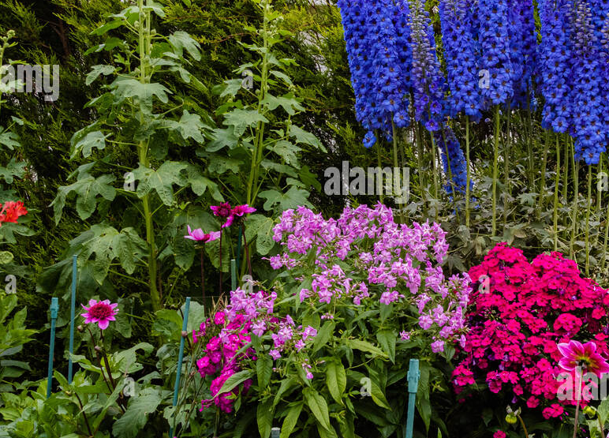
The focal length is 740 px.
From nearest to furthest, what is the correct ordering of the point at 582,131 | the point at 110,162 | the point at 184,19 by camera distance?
the point at 582,131 < the point at 110,162 < the point at 184,19

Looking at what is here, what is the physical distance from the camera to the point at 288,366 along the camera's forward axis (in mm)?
2032

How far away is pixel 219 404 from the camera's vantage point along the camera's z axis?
2142mm

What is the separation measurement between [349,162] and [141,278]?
1.29m

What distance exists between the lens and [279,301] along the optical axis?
2.25m

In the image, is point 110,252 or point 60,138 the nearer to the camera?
point 110,252

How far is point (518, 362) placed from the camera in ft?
6.88

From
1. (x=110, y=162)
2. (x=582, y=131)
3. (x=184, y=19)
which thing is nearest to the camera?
(x=582, y=131)

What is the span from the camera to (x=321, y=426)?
1.99 metres

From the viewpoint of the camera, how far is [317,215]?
2433mm

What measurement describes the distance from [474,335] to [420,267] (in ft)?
1.33

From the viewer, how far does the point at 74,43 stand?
4.86 metres

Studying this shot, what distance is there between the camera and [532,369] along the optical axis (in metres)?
2.07

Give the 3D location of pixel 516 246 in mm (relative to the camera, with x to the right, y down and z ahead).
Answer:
(925, 121, 3151)

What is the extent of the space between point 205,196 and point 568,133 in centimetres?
163

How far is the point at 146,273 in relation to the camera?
4.10 meters

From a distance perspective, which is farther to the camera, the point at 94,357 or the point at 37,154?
the point at 37,154

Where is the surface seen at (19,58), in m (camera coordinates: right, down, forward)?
(-1.81, -1.02, 4.88)

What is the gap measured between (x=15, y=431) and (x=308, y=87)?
8.07ft

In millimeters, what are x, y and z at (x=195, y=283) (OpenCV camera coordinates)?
(-557, 333, 3848)

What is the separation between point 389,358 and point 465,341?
0.95ft

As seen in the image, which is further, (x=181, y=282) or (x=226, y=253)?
(x=181, y=282)

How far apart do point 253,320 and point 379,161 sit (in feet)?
4.58
